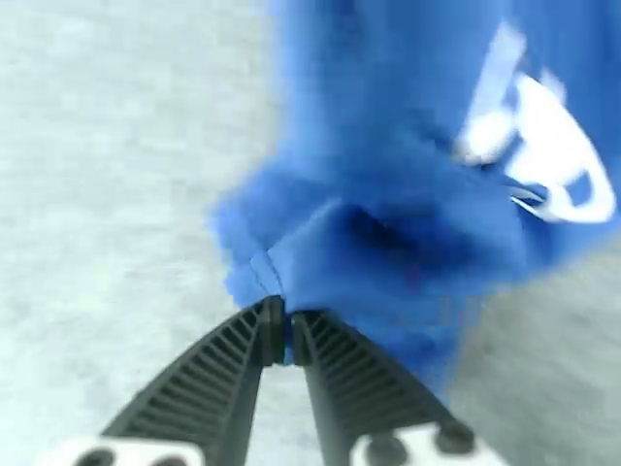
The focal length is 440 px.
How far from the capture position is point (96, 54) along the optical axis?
0.279 metres

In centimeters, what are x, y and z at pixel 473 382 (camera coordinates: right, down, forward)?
(7.5, 6.7, 19.9)

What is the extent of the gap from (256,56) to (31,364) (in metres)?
0.237

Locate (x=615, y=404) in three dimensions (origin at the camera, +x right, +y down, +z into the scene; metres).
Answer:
(0.128, 0.071, 0.182)

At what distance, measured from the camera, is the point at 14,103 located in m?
0.300

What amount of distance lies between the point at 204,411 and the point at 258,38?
0.699 ft

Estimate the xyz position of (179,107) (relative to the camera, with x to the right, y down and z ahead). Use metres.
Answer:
(-0.075, -0.074, 0.258)

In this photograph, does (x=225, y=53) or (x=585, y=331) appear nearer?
(x=585, y=331)

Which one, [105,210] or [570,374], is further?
[105,210]

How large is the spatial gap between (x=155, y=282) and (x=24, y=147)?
0.455ft

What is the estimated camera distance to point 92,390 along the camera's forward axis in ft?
0.866

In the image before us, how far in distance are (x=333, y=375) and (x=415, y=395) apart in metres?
0.019

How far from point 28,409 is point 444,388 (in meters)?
0.256

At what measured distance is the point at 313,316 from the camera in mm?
128

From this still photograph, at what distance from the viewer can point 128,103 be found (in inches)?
10.61

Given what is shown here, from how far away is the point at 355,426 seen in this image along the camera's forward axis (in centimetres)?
8.2

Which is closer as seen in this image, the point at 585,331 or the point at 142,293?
the point at 585,331

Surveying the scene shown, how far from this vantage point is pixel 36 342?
28.0cm

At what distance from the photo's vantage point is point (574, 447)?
185mm

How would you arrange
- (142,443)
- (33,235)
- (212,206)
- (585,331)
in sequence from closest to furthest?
(142,443) → (585,331) → (212,206) → (33,235)

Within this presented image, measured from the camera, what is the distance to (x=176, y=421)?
83 mm

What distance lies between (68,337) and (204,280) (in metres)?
0.102

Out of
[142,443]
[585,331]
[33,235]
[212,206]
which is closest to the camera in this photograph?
[142,443]
